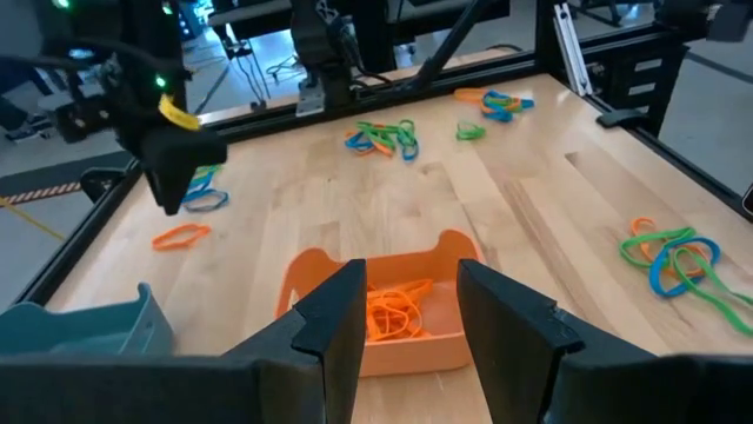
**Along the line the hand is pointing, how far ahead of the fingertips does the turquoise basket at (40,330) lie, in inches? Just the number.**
7.8

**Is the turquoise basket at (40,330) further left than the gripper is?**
Yes

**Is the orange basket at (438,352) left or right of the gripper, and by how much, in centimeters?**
right by 2.9

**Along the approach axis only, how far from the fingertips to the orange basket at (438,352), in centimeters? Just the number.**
11.1

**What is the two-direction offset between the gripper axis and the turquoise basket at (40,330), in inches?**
left by 12.9, down by 6.5

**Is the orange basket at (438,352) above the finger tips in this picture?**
No

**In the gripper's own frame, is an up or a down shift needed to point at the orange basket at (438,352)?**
down

